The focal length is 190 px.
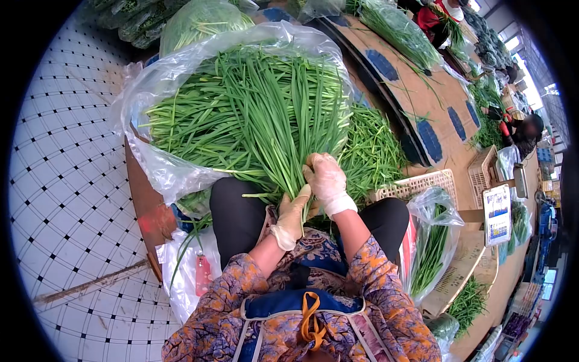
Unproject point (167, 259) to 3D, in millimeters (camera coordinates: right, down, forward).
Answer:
(-459, 247, 537)

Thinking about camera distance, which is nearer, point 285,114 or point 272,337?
point 272,337

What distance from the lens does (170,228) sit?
0.758 m

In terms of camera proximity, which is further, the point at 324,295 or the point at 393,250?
the point at 393,250

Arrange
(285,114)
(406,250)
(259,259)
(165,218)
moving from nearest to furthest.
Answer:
(259,259) < (285,114) < (406,250) < (165,218)

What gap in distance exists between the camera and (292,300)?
0.251 m

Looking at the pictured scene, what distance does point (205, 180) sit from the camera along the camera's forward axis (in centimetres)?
37.9

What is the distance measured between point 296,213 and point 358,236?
0.129 meters

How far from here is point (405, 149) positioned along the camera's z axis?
857mm

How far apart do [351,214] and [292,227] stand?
0.120 meters

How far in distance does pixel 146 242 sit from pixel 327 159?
3.106 ft

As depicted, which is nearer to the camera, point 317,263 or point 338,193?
point 338,193

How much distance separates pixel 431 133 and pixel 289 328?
1035 mm

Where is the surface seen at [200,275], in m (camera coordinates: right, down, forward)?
(-0.330, 0.300, 0.560)

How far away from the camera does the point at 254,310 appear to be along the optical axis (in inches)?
9.19

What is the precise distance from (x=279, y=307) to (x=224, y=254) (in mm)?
228

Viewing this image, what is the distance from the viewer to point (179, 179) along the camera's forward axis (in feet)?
1.048

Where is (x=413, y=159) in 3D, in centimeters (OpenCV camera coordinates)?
(63.9, -17.3, 81.5)

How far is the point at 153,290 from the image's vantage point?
2.013ft

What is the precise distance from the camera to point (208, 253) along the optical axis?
1.705ft

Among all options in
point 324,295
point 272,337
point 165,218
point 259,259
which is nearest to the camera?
point 272,337

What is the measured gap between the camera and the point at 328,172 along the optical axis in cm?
35.5

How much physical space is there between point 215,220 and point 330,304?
1.029 ft
